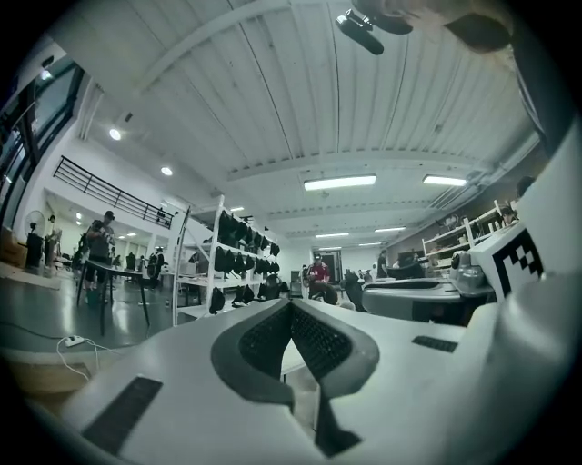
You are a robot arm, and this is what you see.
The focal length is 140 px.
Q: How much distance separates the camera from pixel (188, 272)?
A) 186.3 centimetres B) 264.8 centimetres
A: B)
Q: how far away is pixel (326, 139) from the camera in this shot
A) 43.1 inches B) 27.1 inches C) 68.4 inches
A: C)
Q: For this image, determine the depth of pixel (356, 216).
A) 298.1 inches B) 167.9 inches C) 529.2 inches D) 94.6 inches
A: B)
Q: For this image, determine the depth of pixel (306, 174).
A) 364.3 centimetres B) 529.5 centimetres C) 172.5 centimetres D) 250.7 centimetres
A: D)
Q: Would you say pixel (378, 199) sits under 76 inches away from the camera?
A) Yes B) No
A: B)
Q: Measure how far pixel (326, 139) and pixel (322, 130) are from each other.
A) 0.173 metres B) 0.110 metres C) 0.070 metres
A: A)
